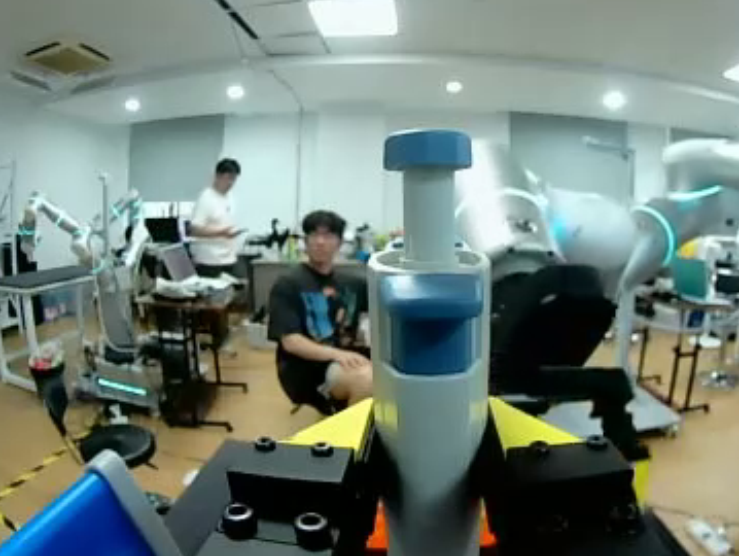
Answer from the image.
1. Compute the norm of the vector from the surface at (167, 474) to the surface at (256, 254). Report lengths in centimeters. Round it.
296 centimeters
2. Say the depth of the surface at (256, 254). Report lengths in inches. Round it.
176 inches
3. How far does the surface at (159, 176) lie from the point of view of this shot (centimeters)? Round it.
548 centimeters
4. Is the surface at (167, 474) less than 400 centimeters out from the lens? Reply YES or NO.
YES
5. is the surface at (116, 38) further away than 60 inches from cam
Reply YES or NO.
YES
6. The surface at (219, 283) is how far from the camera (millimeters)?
2462 millimeters
